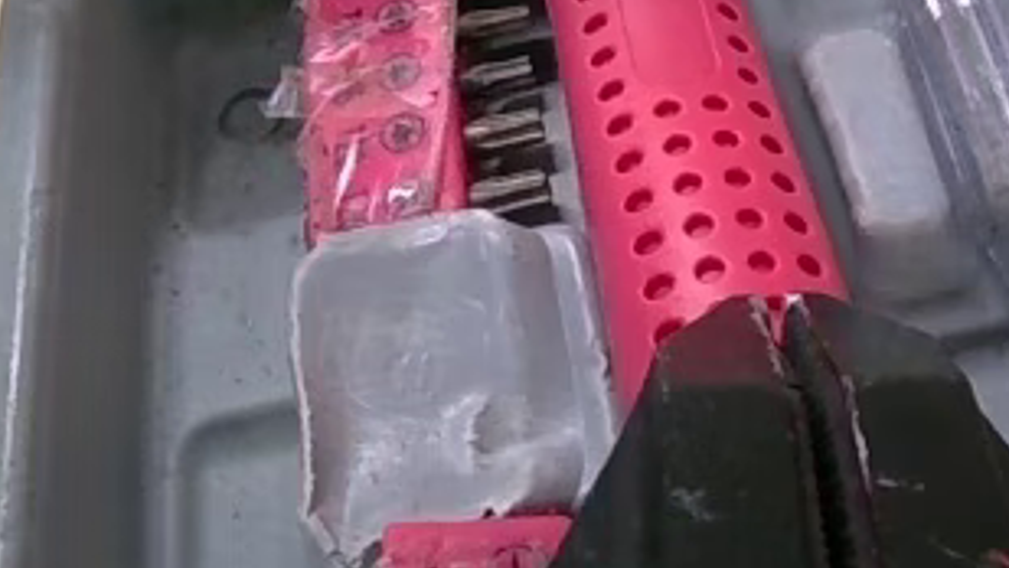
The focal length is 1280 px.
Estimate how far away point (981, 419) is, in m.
0.080
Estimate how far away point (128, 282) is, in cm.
13.5
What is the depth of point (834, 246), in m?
0.127
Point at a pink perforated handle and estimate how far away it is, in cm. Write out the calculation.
Position in the image: (703, 210)
Edge pixels: (568, 109), (766, 67)
Apparent size = √((766 - 568)² + (109 - 67)²) = 202 px
Actual size ≈ 2.0 cm
Depth = focal length × actual size / apparent size = 1280 × 2.0 / 202 = 12.7 cm
